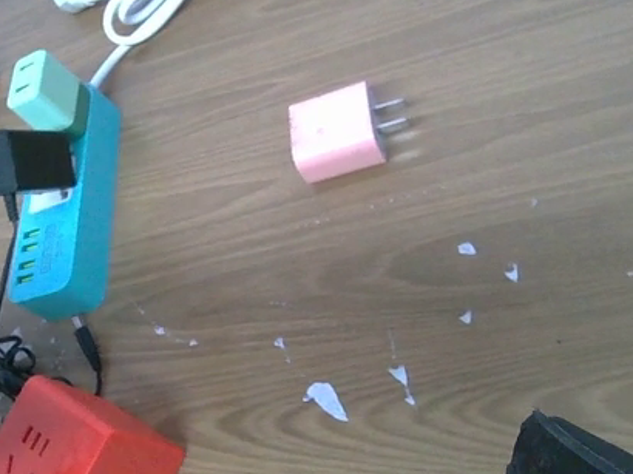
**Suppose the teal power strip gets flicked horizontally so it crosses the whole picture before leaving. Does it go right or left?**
right

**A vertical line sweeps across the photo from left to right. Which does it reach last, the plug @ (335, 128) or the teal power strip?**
the plug

